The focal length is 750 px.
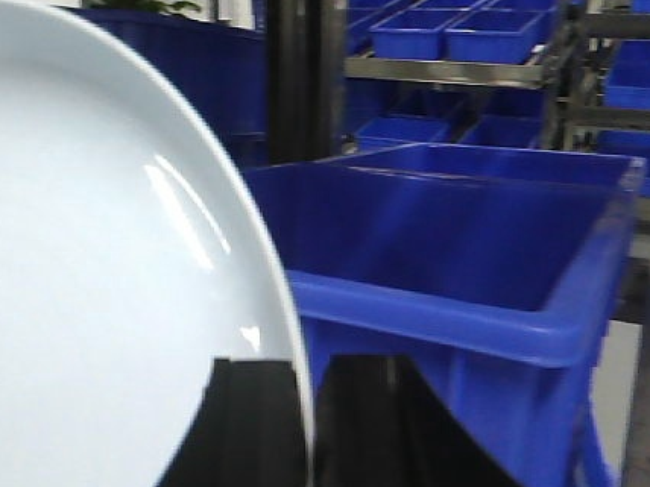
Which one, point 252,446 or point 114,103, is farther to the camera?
point 114,103

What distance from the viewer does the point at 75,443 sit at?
6.10 inches

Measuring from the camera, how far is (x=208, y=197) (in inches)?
6.25

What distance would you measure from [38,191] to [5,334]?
3.1 centimetres

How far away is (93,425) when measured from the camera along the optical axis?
0.154m

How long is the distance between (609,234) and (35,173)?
0.406 m

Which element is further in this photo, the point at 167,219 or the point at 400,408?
the point at 167,219

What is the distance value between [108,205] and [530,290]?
2.095 ft

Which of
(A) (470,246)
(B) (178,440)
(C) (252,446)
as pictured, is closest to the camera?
(C) (252,446)

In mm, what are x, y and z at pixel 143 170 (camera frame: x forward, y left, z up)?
(155, 38, 15)

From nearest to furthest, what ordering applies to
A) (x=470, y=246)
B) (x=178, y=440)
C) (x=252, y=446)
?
(x=252, y=446) → (x=178, y=440) → (x=470, y=246)

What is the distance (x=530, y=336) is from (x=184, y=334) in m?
0.173

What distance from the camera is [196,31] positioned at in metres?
1.138

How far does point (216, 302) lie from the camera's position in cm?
15.2

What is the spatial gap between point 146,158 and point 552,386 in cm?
22.2

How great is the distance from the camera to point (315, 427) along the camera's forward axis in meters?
0.105

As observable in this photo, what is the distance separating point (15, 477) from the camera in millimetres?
158

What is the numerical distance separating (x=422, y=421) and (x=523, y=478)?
276mm

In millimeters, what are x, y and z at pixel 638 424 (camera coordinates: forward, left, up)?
(578, -233, -134)

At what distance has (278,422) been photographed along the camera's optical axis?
0.098 m

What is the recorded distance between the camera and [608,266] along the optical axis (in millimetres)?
394

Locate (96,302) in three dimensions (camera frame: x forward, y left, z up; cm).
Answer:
(15.4, 4.7, -1.2)

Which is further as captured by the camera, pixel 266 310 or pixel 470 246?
pixel 470 246
